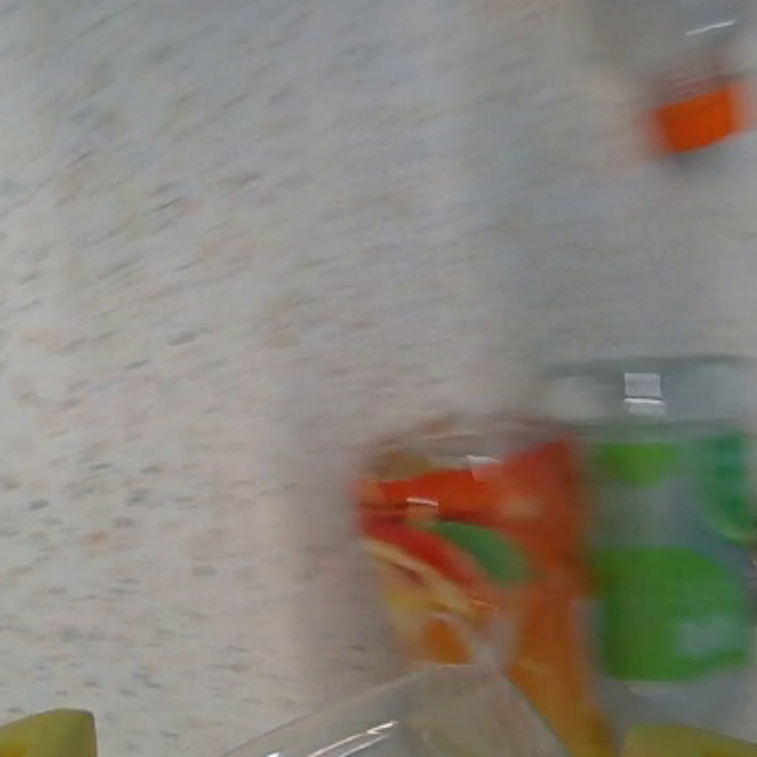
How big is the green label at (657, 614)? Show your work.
Physical size ≈ 4.7 cm
Opposite edges: (600, 614), (749, 614)
Apparent size = 749 - 600 = 149 px
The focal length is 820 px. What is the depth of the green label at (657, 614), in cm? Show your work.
Depth = focal length · physical size / apparent size = 820 · 4.7 / 149 = 25.9 cm
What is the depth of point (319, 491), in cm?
24.5
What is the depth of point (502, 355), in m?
0.27
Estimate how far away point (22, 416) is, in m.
0.21
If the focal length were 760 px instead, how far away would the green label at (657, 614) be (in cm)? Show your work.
Depth = focal length · physical size / apparent size = 760 · 4.7 / 149 = 24.0 cm
